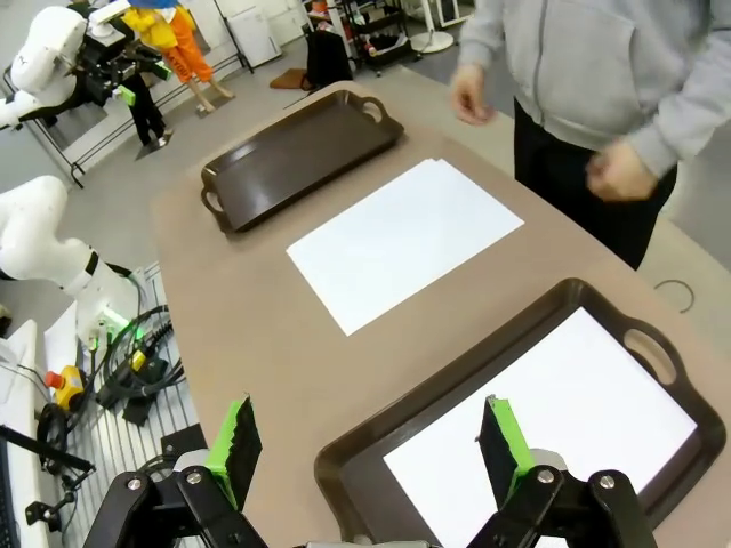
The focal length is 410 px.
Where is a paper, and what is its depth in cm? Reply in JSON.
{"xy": [425, 223], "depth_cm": 61.8}
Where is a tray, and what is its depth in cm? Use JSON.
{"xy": [336, 134], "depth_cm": 82.6}
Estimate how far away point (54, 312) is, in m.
2.305
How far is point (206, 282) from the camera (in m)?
0.679
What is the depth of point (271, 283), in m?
0.633
